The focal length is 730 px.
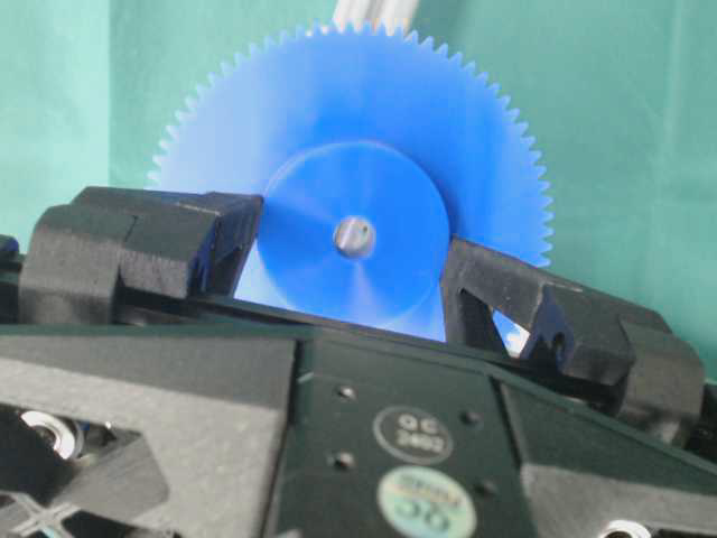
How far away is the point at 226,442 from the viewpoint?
0.088 metres

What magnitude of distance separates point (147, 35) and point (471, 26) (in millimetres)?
126

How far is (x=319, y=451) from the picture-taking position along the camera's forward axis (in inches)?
3.23

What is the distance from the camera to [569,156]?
0.287m

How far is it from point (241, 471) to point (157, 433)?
0.011 meters

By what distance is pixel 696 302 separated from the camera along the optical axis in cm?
29.7

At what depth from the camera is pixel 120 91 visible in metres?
0.291

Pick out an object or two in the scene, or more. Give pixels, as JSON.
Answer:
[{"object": "shaft", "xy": [355, 234]}]

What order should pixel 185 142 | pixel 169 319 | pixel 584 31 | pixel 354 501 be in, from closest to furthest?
pixel 354 501, pixel 169 319, pixel 185 142, pixel 584 31

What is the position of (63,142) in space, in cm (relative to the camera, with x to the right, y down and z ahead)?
(-11.8, -5.6, 29.6)

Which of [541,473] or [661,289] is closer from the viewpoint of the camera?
[541,473]

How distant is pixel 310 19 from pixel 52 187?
126 mm

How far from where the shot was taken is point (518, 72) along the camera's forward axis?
28.1 cm

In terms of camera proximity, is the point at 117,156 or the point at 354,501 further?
the point at 117,156

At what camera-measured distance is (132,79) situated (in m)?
0.290

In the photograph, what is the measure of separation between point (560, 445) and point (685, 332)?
0.766 ft

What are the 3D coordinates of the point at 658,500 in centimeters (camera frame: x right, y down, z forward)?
(3.8, 2.8, 9.2)

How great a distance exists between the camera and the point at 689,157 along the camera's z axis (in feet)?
0.938
